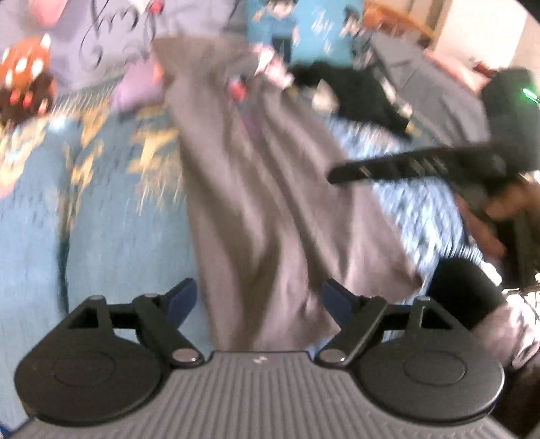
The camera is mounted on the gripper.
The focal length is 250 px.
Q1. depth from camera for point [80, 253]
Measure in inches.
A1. Approximately 10.9 inches

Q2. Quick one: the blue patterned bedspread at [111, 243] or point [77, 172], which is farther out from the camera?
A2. Point [77, 172]

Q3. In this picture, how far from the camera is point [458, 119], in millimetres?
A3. Approximately 483 millimetres

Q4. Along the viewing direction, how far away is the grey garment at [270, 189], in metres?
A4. Approximately 0.327 metres

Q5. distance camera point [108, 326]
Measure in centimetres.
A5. Approximately 7.0 centimetres

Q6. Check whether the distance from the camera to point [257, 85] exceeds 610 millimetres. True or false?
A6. False

